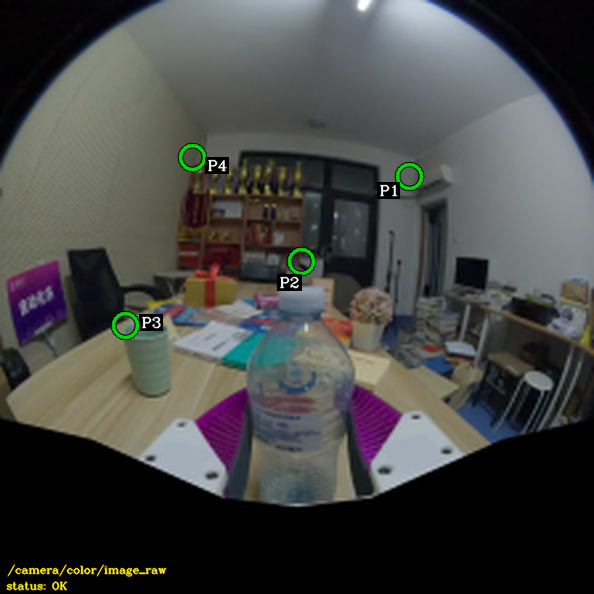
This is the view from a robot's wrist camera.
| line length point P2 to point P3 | 311 centimeters |
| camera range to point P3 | 57 centimeters |
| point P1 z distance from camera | 350 centimeters |
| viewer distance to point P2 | 357 centimeters |
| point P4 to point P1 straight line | 378 centimeters |
